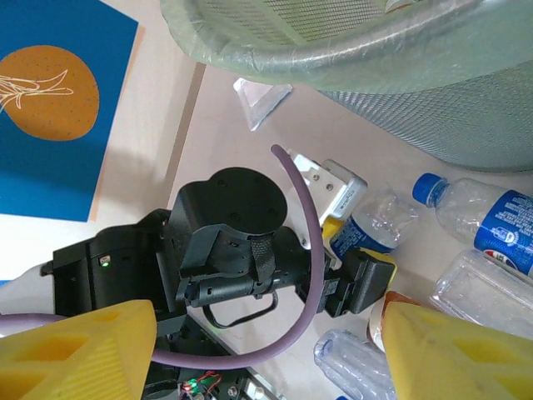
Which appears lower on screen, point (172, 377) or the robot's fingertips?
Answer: Point (172, 377).
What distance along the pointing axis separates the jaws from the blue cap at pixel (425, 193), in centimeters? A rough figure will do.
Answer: 21 centimeters.
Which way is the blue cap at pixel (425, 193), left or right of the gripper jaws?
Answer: Right.
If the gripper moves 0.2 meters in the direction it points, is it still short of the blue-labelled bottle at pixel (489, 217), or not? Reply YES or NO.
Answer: NO.
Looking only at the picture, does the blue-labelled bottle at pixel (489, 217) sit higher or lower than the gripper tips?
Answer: Higher.
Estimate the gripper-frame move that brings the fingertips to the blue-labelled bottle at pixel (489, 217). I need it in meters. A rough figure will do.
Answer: 0.17 meters right / 0.05 meters down / 0.15 meters forward.
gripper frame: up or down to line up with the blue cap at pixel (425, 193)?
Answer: Down.
